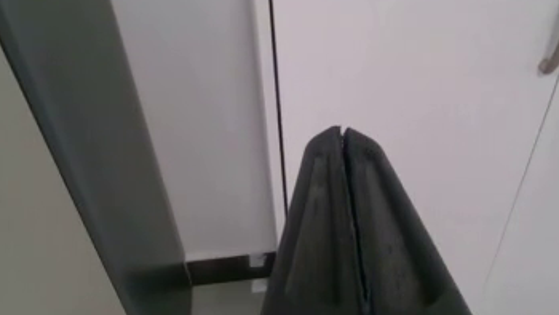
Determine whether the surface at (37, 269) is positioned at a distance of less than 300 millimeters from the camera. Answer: no
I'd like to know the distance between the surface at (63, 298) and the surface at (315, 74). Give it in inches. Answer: 11.5 inches
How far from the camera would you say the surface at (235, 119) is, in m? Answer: 0.591 meters
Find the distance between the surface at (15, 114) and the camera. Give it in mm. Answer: 315 millimeters
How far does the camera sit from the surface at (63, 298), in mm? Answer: 441 millimeters
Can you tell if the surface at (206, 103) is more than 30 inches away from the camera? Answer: no
